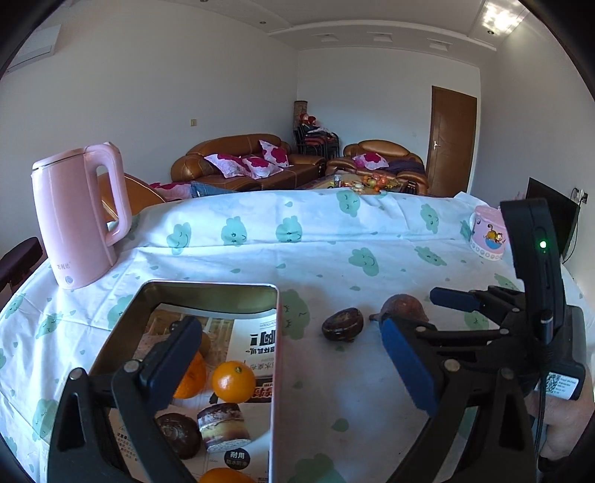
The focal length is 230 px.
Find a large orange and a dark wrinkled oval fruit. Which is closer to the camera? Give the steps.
Large orange: pixel (234, 381), depth ≈ 13.6 cm
Dark wrinkled oval fruit: pixel (344, 326), depth ≈ 19.3 cm
Depths: 13.6 < 19.3
Closer: large orange
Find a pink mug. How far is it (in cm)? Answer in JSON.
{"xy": [482, 217], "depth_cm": 31.4}
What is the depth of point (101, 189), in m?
0.810
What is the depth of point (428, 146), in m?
3.167
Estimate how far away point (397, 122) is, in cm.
321.9
